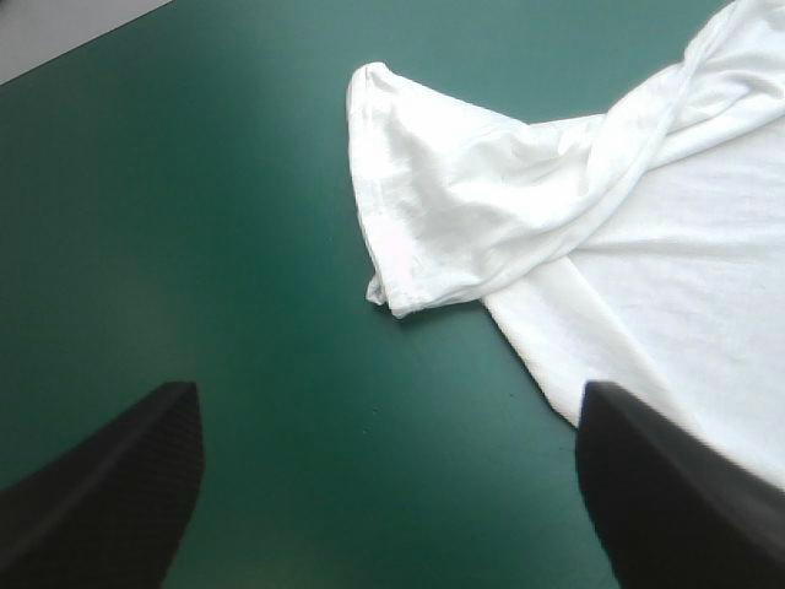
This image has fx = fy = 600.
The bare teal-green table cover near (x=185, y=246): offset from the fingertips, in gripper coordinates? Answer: left 15.4 cm, down 8.1 cm, forward 34.5 cm
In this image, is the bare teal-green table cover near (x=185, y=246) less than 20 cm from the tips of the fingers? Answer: nope
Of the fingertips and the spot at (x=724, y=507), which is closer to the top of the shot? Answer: the fingertips
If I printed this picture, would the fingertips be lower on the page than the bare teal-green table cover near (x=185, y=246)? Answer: yep
